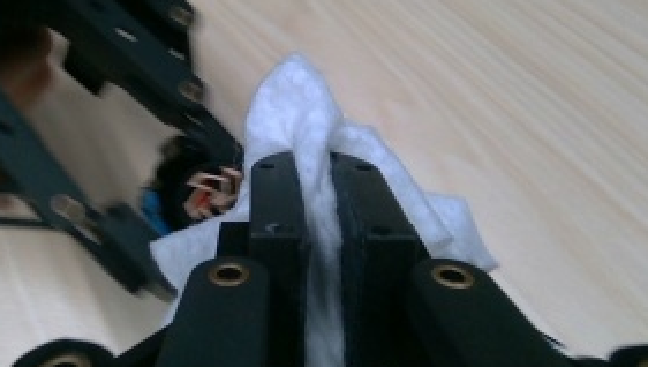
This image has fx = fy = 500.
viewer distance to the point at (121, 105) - 22 cm
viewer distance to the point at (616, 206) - 21 cm
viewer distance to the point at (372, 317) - 8 cm
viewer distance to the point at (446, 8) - 27 cm
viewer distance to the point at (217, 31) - 25 cm
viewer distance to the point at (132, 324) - 17 cm
